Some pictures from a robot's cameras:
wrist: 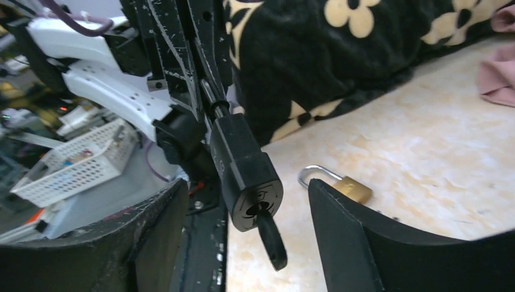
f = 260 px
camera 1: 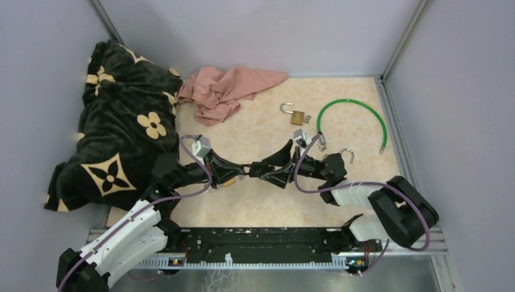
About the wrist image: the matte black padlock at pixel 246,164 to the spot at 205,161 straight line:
39.4 cm
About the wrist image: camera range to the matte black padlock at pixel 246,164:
12.4 cm
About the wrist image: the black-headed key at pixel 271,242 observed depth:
12.1 cm
